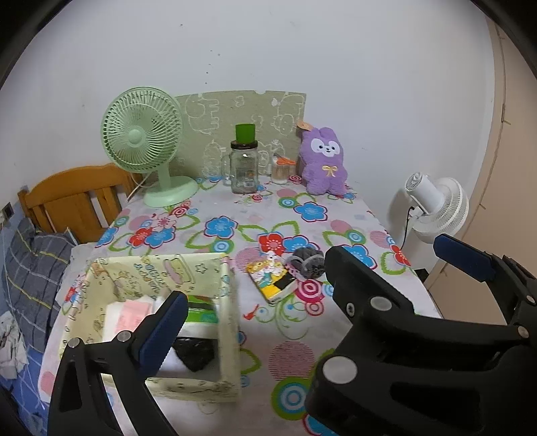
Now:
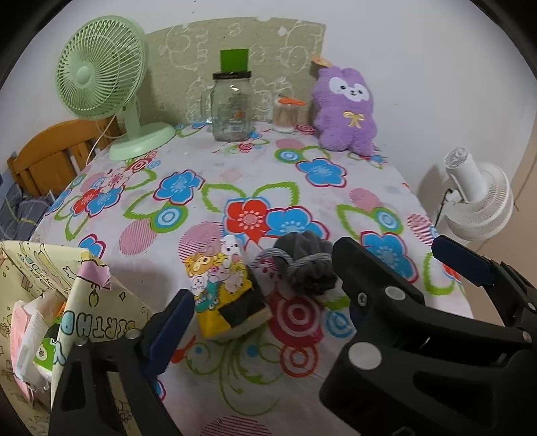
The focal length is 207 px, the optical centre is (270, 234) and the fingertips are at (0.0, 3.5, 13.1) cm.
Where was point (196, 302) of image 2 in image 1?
[259, 284]
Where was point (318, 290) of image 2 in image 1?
[318, 272]
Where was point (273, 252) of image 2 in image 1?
[292, 258]
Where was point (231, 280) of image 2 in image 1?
[276, 271]
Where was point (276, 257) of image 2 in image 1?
[294, 260]
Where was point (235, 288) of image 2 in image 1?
[279, 274]
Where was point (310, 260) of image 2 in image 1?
[312, 258]
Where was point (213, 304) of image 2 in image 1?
[269, 282]
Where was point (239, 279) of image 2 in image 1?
[280, 269]
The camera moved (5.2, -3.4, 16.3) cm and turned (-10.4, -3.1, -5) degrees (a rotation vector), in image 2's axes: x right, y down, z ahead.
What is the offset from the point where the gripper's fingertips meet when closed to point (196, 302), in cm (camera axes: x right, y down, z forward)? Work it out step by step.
In image 1: (259, 284)
Lens distortion: too large to triangulate
Estimated depth ≈ 14.2 cm
Right of the camera ≈ -5.6 cm
Down from the camera ≈ 5.1 cm
From the fingertips = (right, down, depth) − fingertips = (-5.6, 5.1, 14.2) − (0.0, 3.5, 13.1) = (-5.6, 1.6, 1.1) cm
If I closed now, would that point be between the fingertips? no
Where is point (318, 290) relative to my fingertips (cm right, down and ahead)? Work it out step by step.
In image 1: (318, 272)
Lens distortion: small
Corrected for the turn = (318, 272) rotated by (10.4, 3.1, 5) degrees = (327, 239)
Shift in y = 239 − 290 = -51 px
Pixels from centre = 239 − 234 = 5 px
Depth = (focal length × move down − pixels from centre × move ahead) / shift = (207 × (-3.4) − 5 × 16.3) / (-51) = (-703.8 − 81.5) / (-51) = -785.3 / (-51) = 15.4 cm
Right of the camera ≈ 3.7 cm
Down from the camera ≈ 4.4 cm
From the fingertips = (right, down, depth) − fingertips = (3.7, 4.4, 15.4) − (0.0, 3.5, 13.1) = (3.7, 0.9, 2.3) cm
If I closed now, would that point be between the fingertips? no
